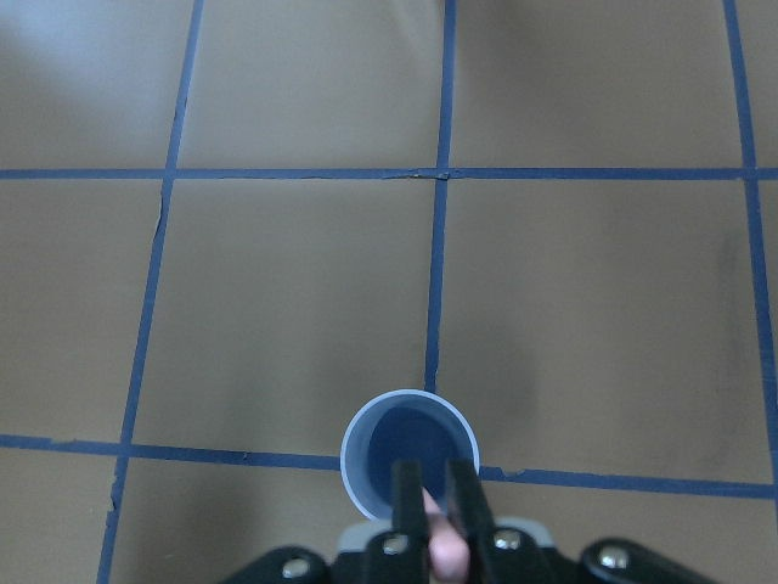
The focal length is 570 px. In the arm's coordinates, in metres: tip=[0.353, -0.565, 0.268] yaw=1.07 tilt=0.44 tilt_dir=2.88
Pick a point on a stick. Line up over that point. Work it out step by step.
Stick: at (447, 557)
Spot straight below the gripper: (452, 484)
Offset right in the image ≈ 0.004 m
Offset up in the image ≈ -0.012 m
Image right, in the arm's axes = (cos(yaw), sin(yaw)) = (cos(1.07), sin(1.07)) = (0.480, 0.877)
Image up, in the arm's axes = (-sin(yaw), cos(yaw)) = (-0.877, 0.480)
Move = offset right * image right + offset up * image up = 0.004 * (0.480, 0.877) + (-0.012) * (-0.877, 0.480) = (0.012, -0.002) m
Target = tip + move = (0.353, -0.565) + (0.012, -0.002) = (0.365, -0.567) m
Distance to move = sqrt(0.012^2 + (-0.002)^2) = 0.012 m
Lined up before the move (within 0.02 m)? 0.012 < 0.02, so yes
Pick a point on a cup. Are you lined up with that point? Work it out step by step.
Cup: at (381, 453)
Spot straight below the gripper: (452, 484)
Offset right in the image ≈ -0.048 m
Offset up in the image ≈ 0.021 m
Image right, in the arm's axes = (cos(yaw), sin(yaw)) = (cos(1.07), sin(1.07)) = (0.480, 0.877)
Image up, in the arm's axes = (-sin(yaw), cos(yaw)) = (-0.877, 0.480)
Move = offset right * image right + offset up * image up = -0.048 * (0.480, 0.877) + 0.021 * (-0.877, 0.480) = (-0.041, -0.032) m
Target = tip + move = (0.353, -0.565) + (-0.041, -0.032) = (0.312, -0.597) m
Distance to move = sqrt((-0.041)^2 + (-0.032)^2) = 0.052 m
Lined up (within 0.02 m)? 0.052 >= 0.02, so no
